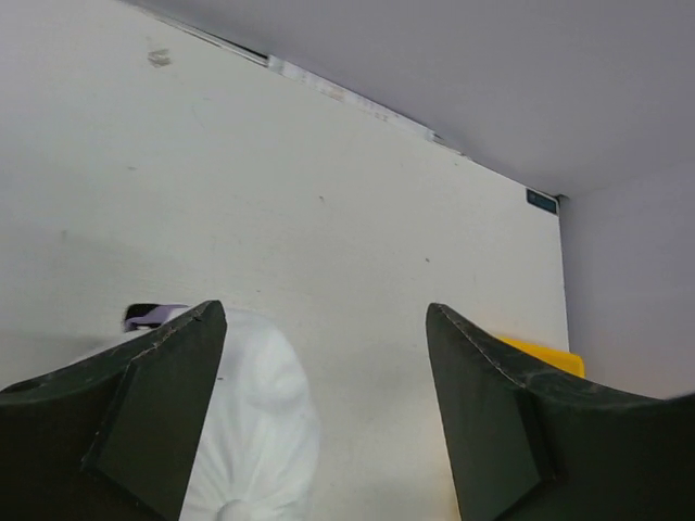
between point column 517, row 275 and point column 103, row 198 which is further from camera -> point column 517, row 275
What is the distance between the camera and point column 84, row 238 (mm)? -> 440
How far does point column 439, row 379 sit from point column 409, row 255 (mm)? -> 552
